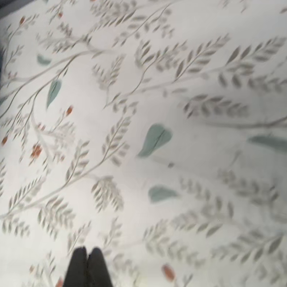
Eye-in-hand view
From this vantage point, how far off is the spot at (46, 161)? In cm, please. Close to 22.3cm.
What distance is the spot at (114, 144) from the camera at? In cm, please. Depth: 21.0cm.
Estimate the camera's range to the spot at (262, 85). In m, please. Roughly 0.193m.
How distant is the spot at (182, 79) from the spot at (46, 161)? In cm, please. Close to 14.0cm.
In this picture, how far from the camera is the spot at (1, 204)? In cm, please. Roughly 22.4cm from the viewpoint.
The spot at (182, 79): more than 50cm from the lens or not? no
